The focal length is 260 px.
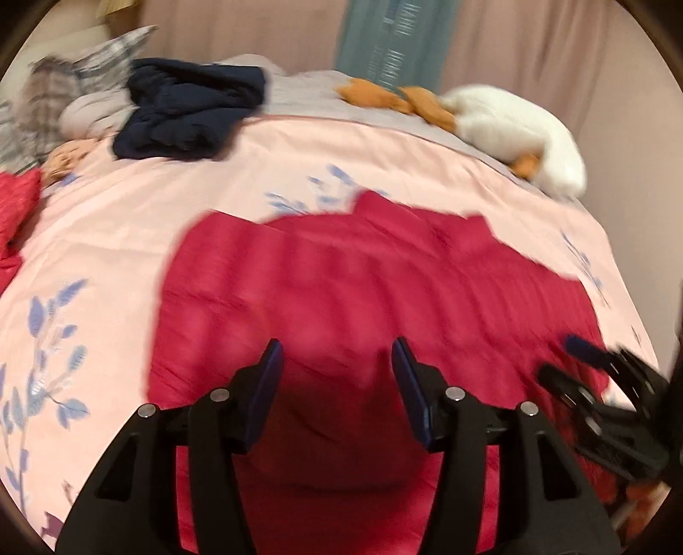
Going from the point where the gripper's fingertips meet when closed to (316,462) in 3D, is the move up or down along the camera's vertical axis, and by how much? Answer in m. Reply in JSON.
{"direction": "down", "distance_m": 0.061}

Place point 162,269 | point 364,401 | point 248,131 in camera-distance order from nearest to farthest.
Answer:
point 364,401
point 162,269
point 248,131

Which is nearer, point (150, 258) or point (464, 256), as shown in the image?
point (150, 258)

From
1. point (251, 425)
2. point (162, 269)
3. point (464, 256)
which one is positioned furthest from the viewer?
point (464, 256)

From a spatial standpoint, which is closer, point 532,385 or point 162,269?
point 532,385

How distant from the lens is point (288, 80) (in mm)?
710

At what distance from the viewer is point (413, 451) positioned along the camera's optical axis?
0.382 feet

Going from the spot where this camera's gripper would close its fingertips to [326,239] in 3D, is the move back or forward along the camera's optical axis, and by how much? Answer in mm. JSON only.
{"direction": "forward", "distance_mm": 85}

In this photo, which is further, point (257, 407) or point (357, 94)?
point (357, 94)

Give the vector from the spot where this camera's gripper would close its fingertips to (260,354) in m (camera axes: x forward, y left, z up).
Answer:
(0.006, 0.043, -0.008)

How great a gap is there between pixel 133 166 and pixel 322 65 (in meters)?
0.909

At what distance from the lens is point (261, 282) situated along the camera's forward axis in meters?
0.161

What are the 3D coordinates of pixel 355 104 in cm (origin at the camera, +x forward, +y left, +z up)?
(59.3, -4.8, 46.1)

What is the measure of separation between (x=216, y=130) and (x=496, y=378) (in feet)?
1.451

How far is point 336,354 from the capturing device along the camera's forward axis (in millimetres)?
138

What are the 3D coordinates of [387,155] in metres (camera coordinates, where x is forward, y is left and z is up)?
(0.411, -0.085, 0.209)

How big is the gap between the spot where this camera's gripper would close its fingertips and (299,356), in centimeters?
2.2

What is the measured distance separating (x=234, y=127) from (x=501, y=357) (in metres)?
0.462

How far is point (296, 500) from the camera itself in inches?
3.84

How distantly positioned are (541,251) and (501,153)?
0.315 metres

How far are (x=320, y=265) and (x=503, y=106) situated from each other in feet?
2.142

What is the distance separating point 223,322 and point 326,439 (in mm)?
88

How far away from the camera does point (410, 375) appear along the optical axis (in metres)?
0.088

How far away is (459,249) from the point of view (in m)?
0.272

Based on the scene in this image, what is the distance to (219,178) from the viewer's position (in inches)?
12.86

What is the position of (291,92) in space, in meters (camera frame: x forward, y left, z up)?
(0.573, 0.126, 0.500)

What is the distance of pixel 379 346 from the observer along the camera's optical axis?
0.141m
